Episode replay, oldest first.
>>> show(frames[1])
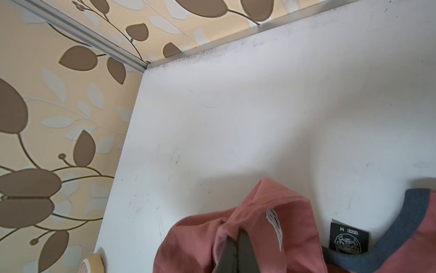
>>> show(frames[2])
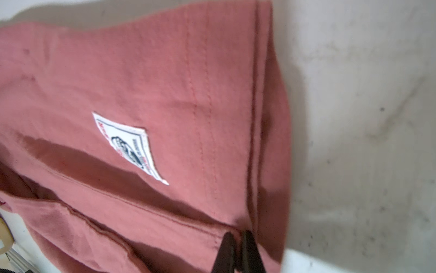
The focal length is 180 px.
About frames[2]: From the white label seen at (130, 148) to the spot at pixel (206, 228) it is 61mm.
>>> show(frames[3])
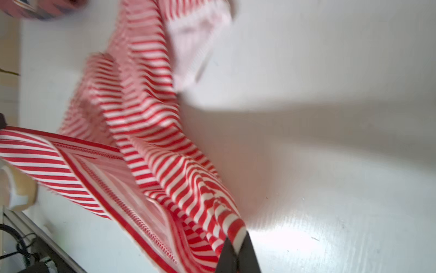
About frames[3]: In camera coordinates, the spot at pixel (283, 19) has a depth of 177mm.
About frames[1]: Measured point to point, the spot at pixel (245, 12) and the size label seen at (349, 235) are 395mm apart.
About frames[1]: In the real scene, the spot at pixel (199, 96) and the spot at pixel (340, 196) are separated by 334mm, point to point.
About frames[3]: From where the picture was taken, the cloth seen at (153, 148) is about 207mm away.
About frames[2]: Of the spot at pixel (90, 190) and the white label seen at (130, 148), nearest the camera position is the white label seen at (130, 148).
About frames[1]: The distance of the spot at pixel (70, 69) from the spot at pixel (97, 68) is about 74mm.
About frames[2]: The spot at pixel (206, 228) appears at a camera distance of 107mm.
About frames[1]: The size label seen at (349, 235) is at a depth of 196mm.
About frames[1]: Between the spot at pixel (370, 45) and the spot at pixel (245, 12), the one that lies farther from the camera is the spot at pixel (245, 12).
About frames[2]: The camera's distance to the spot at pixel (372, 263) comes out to 71mm.
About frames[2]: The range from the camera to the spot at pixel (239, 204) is 91mm.
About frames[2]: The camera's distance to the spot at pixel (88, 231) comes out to 186mm.
